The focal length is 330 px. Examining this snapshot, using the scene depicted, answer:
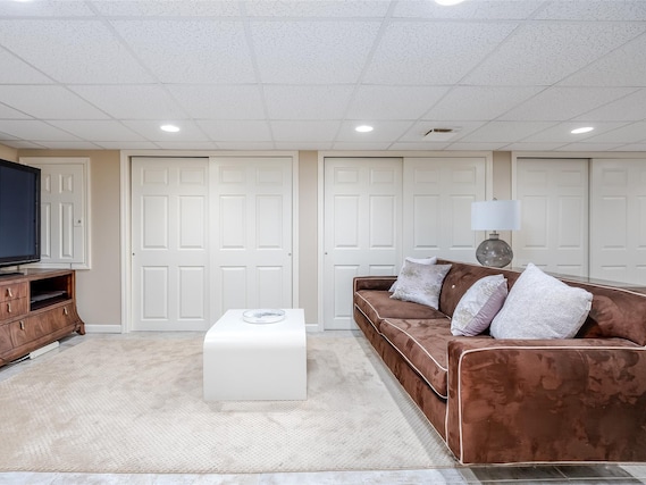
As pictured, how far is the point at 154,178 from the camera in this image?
3810 mm

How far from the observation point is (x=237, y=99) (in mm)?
2328

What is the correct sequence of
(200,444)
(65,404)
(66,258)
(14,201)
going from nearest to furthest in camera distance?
(200,444), (65,404), (14,201), (66,258)

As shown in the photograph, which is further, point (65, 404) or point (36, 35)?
point (65, 404)

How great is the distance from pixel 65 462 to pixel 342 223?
124 inches

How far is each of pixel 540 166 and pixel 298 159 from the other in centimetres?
297

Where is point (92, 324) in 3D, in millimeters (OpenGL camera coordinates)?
(-2717, -961, -3723)

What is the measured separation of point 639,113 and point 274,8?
307cm

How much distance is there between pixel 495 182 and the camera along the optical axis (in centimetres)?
408

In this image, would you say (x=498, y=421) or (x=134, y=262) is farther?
(x=134, y=262)

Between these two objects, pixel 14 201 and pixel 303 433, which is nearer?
pixel 303 433

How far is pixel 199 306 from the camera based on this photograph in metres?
3.88

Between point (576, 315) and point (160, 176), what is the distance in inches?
157

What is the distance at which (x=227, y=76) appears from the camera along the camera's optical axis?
199cm

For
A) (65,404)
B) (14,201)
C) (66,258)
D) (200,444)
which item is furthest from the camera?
(66,258)

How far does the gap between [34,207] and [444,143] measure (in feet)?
14.3

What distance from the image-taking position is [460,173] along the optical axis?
4.05 metres

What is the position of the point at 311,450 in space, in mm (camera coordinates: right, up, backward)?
(-64, -1097, -1729)

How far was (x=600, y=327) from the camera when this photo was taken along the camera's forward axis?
161cm

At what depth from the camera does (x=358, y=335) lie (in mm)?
3786

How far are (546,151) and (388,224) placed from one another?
2049 mm

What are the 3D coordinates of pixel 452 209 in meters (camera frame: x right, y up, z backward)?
(1.56, 0.40, -4.05)

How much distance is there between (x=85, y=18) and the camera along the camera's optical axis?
4.73 ft
